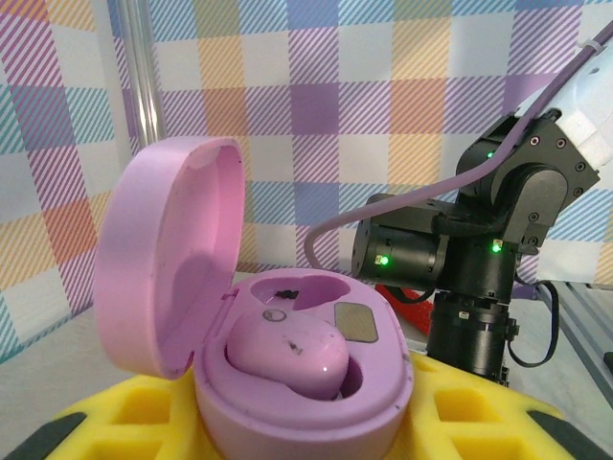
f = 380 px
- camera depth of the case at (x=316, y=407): 53mm
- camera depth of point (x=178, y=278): 80mm
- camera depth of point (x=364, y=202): 703mm
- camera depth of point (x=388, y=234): 278mm
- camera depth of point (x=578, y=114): 237mm
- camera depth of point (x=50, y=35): 554mm
